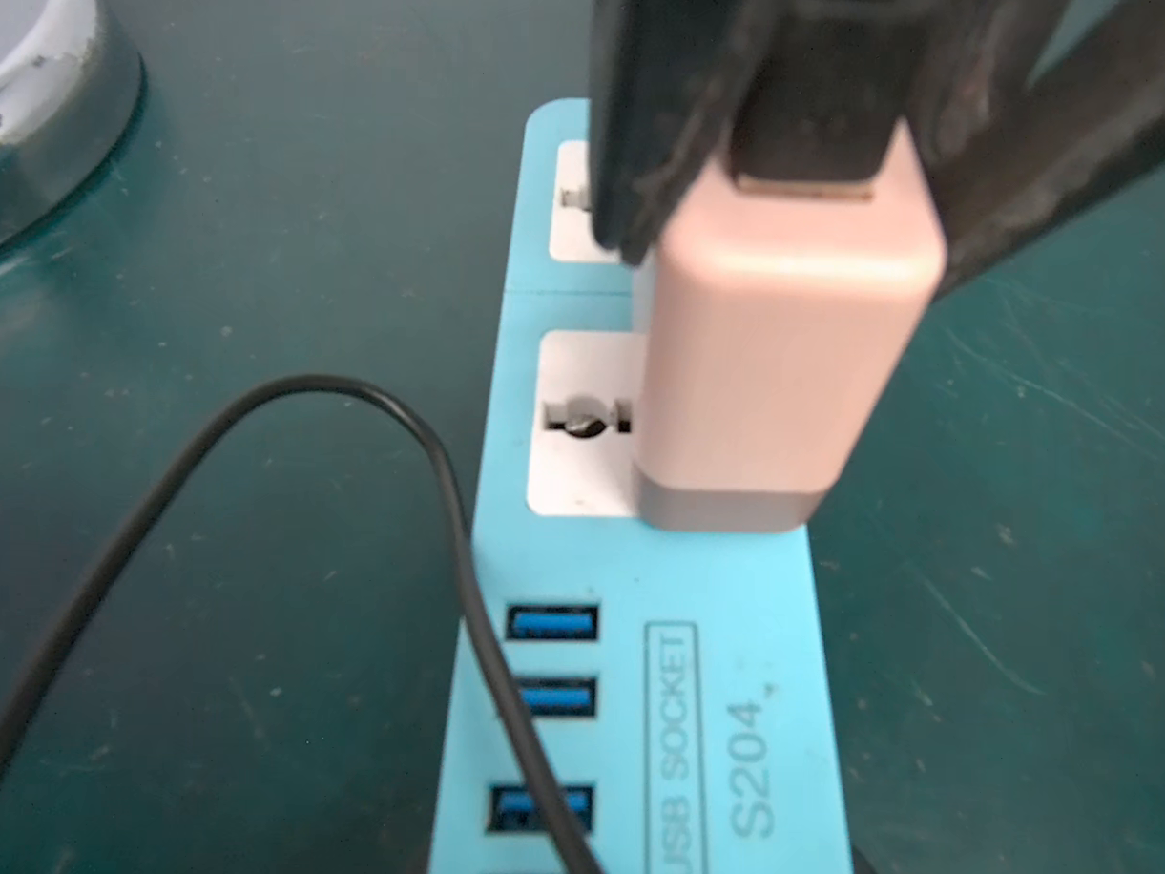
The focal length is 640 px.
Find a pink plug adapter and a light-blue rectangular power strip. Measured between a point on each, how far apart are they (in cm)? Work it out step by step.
Pink plug adapter: pixel (787, 280), depth: about 5.7 cm
Light-blue rectangular power strip: pixel (692, 749), depth: about 7.6 cm
Gap across the image: about 4.6 cm
Depth gap = 7.6 - 5.7 = 1.9 cm
Straight-line distance = sqrt(gap across the image^2 + depth gap^2) = sqrt(4.6^2 + 1.9^2) = 5.0 cm
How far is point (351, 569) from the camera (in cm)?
11.3
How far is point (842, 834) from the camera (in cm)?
7.4
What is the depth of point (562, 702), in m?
0.078
